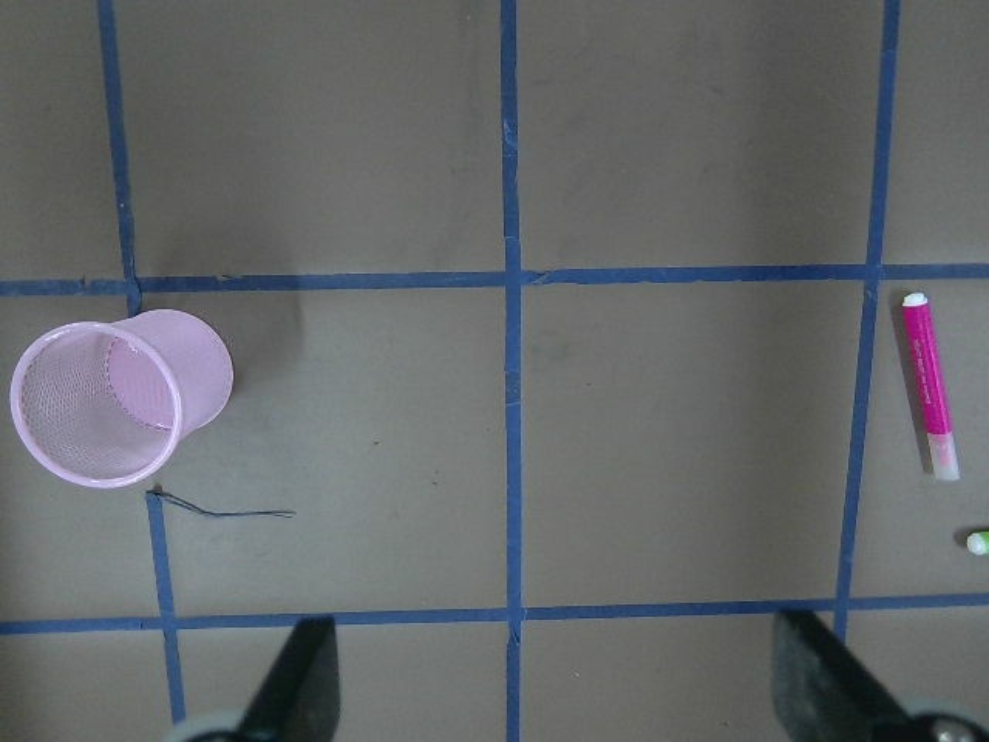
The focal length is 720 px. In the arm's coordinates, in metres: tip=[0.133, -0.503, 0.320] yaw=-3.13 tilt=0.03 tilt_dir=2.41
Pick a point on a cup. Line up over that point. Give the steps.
Cup: at (116, 399)
Going straight down, the gripper lands at: (505, 393)
Error right in the picture ≈ -0.252 m
Error up in the picture ≈ 0.004 m
Picture right, in the arm's axes = (cos(yaw), sin(yaw)) = (cos(-3.13), sin(-3.13)) = (-1.000, -0.012)
Picture up, in the arm's axes = (-sin(yaw), cos(yaw)) = (0.012, -1.000)
Move = error right × picture right + error up × picture up = -0.252 × (-1.000, -0.012) + 0.004 × (0.012, -1.000) = (0.252, -0.001) m
New position = tip + move = (0.133, -0.503) + (0.252, -0.001) = (0.385, -0.504) m
Length of the move = √(0.252² + (-0.001)²) = 0.252 m
Lined up before moving (within 0.02 m)? 0.252 ≥ 0.02, so no
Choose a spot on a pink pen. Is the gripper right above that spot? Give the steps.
Pink pen: at (931, 388)
Going straight down, the gripper lands at: (505, 393)
Error right in the picture ≈ 0.287 m
Error up in the picture ≈ -0.004 m
Picture right, in the arm's axes = (cos(yaw), sin(yaw)) = (cos(-3.13), sin(-3.13)) = (-1.000, -0.012)
Picture up, in the arm's axes = (-sin(yaw), cos(yaw)) = (0.012, -1.000)
Move = error right × picture right + error up × picture up = 0.287 × (-1.000, -0.012) + (-0.004) × (0.012, -1.000) = (-0.287, 0.001) m
New position = tip + move = (0.133, -0.503) + (-0.287, 0.001) = (-0.154, -0.502) m
Length of the move = √((-0.287)² + 0.001²) = 0.287 m
Lined up (within 0.02 m)? 0.287 ≥ 0.02, so no
